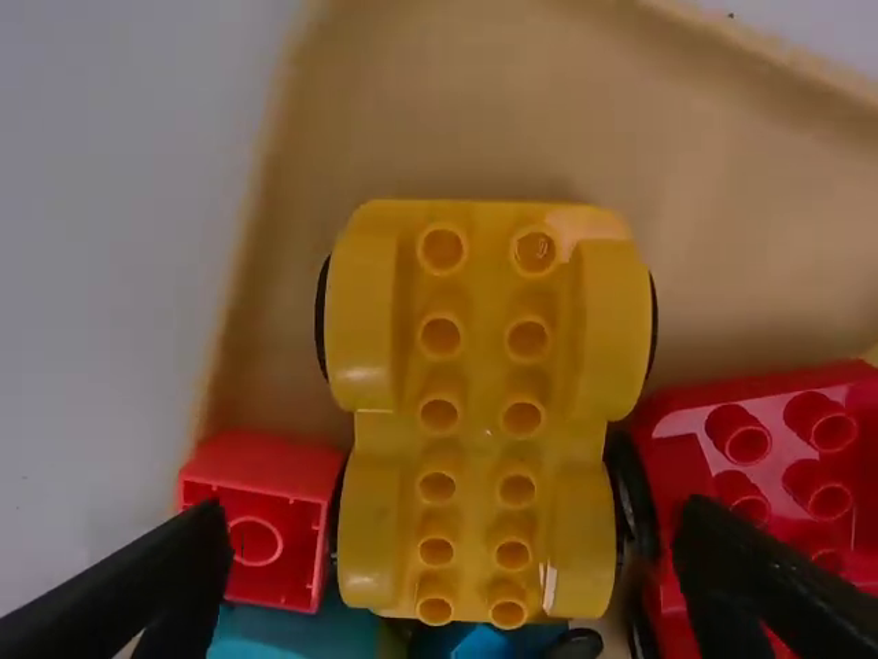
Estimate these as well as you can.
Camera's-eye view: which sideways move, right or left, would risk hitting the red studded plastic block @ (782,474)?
Right.

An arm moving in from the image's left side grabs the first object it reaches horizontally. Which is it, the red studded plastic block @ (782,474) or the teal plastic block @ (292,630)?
The teal plastic block.

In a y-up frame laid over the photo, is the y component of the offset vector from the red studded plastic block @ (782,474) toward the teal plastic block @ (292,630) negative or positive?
Negative.

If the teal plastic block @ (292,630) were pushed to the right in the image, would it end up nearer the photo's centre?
Yes.

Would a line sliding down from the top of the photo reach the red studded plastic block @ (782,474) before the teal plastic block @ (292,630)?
Yes.

